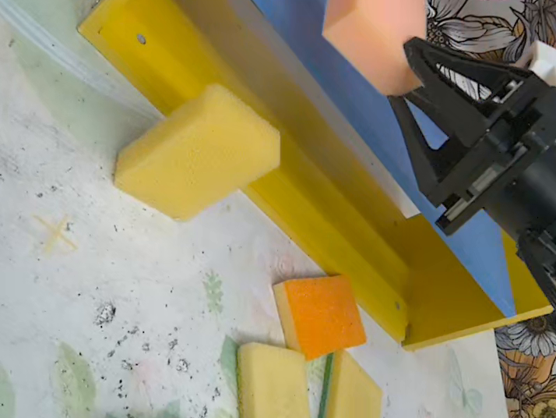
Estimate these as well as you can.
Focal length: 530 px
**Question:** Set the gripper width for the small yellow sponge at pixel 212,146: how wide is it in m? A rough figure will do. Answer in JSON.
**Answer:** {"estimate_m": 0.07}

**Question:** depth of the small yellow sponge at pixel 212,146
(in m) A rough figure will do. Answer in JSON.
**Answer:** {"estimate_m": 0.36}

